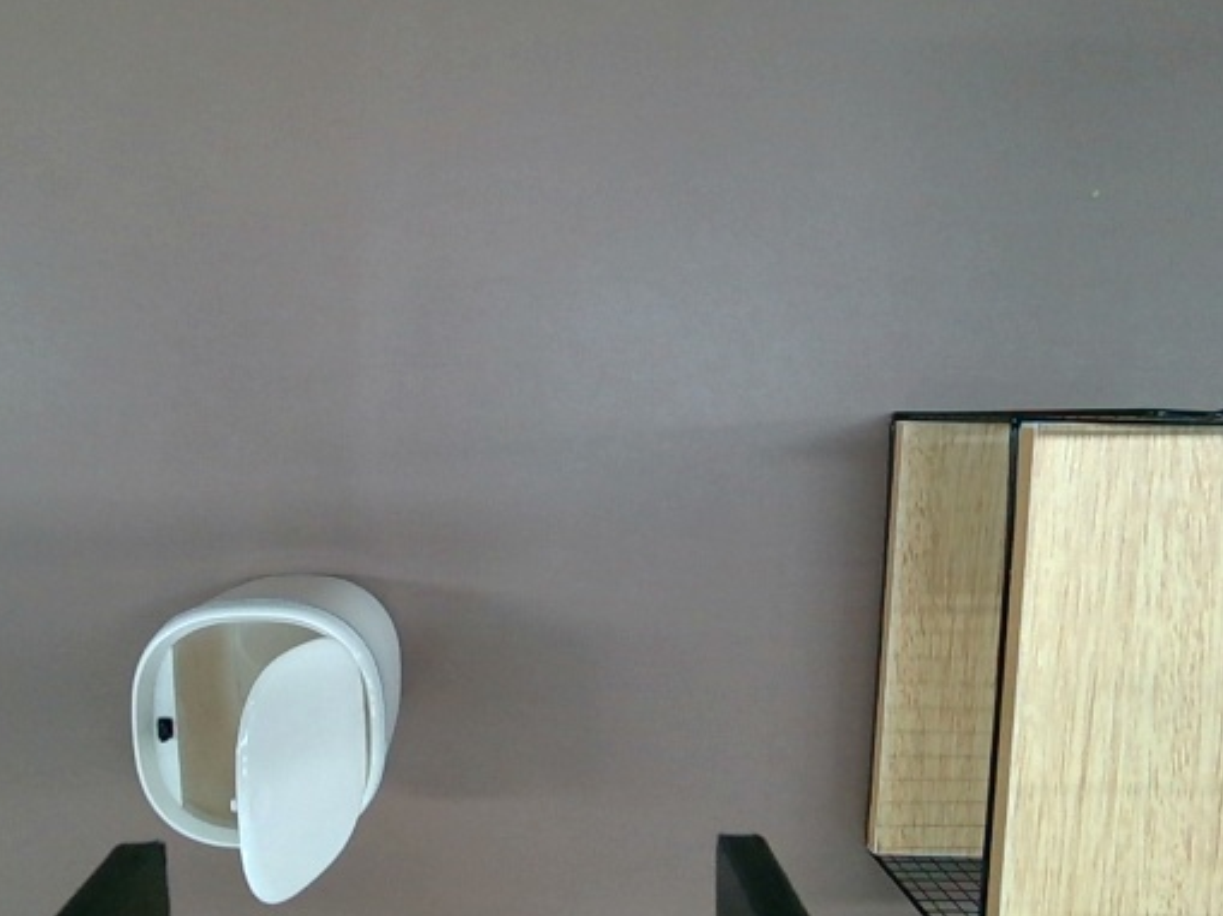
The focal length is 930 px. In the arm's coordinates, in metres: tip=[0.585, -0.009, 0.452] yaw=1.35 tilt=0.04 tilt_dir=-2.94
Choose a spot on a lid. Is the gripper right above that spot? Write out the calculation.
Lid: at (303, 710)
Where the gripper would land: (510, 528)
Offset right in the image ~ -0.103 m
Offset up in the image ~ -0.075 m
Image right, in the arm's axes = (cos(yaw), sin(yaw)) = (cos(1.35), sin(1.35)) = (0.219, 0.976)
Image up, in the arm's axes = (-sin(yaw), cos(yaw)) = (-0.976, 0.219)
Move = offset right * image right + offset up * image up = -0.103 * (0.219, 0.976) + (-0.075) * (-0.976, 0.219) = (0.051, -0.117) m
New position = tip + move = (0.585, -0.009) + (0.051, -0.117) = (0.636, -0.126) m
Distance to move = sqrt(0.051**2 + (-0.117)**2) = 0.128 m
Lined up (within 0.02 m)? 0.128 >= 0.02, so no
